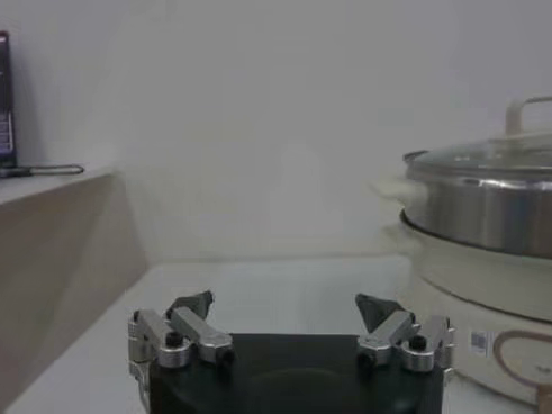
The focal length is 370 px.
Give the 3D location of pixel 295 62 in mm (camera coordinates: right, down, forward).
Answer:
(35, -268, 688)

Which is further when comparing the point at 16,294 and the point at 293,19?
the point at 16,294

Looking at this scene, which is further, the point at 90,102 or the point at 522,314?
the point at 90,102

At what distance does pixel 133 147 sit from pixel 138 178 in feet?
0.20

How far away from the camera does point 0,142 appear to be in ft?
2.30

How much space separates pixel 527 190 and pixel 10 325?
1.03 m

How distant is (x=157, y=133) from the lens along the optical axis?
28.89 inches

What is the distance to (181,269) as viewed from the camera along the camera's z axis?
0.72m

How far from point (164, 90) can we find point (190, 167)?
15.5 centimetres

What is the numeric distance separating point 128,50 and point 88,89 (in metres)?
0.11

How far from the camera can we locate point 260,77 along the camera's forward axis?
27.49 inches

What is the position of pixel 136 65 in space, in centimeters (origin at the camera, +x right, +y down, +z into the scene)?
(-27.1, -27.4, 71.3)

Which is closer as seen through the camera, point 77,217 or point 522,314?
point 522,314

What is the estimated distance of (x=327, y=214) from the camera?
735 mm

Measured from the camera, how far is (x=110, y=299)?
81.0cm

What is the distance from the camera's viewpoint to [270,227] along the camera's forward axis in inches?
29.51

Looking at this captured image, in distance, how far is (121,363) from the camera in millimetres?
444
